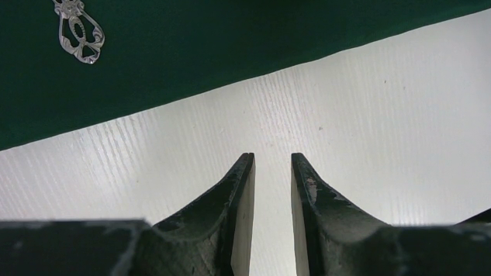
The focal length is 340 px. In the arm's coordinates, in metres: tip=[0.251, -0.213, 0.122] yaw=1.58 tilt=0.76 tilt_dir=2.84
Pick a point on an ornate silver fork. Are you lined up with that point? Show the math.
Ornate silver fork: at (69, 7)
Where the gripper would land, going straight down: (233, 118)
Offset right in the image ≈ -0.101 m
Offset up in the image ≈ 0.076 m
Image right, in the arm's axes = (cos(yaw), sin(yaw)) = (cos(1.58), sin(1.58)) = (-0.009, 1.000)
Image up, in the arm's axes = (-sin(yaw), cos(yaw)) = (-1.000, -0.009)
Move = offset right × image right + offset up × image up = -0.101 × (-0.009, 1.000) + 0.076 × (-1.000, -0.009) = (-0.075, -0.102) m
Target = tip + move = (0.251, -0.213) + (-0.075, -0.102) = (0.176, -0.315) m
Distance to move = √((-0.075)² + (-0.102)²) = 0.127 m
Lined up (within 0.02 m)? 0.127 ≥ 0.02, so no
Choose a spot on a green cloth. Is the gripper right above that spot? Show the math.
Green cloth: at (206, 29)
Where the gripper would land, going straight down: (233, 118)
Offset right in the image ≈ -0.018 m
Offset up in the image ≈ 0.064 m
Image right, in the arm's axes = (cos(yaw), sin(yaw)) = (cos(1.58), sin(1.58)) = (-0.009, 1.000)
Image up, in the arm's axes = (-sin(yaw), cos(yaw)) = (-1.000, -0.009)
Move = offset right × image right + offset up × image up = -0.018 × (-0.009, 1.000) + 0.064 × (-1.000, -0.009) = (-0.064, -0.019) m
Target = tip + move = (0.251, -0.213) + (-0.064, -0.019) = (0.187, -0.232) m
Distance to move = √((-0.064)² + (-0.019)²) = 0.067 m
Lined up (within 0.02 m)? 0.067 ≥ 0.02, so no
